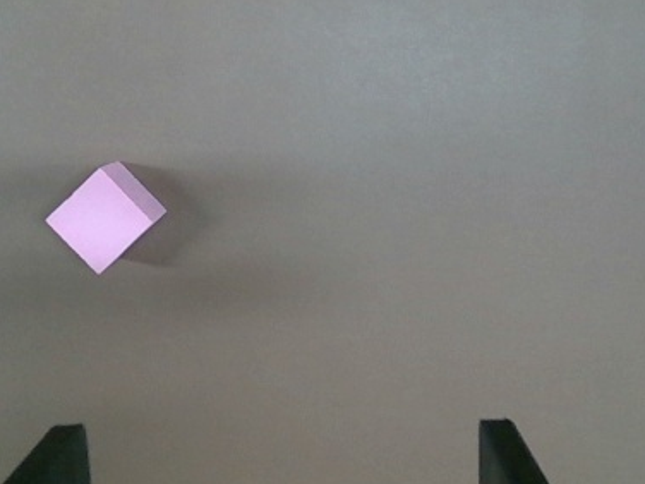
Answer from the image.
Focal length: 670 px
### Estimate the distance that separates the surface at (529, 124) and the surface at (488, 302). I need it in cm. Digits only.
16.3

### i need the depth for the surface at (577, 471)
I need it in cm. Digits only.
64.3

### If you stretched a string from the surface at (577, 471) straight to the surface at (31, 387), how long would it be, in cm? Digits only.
51.3

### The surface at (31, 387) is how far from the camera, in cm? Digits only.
61.3

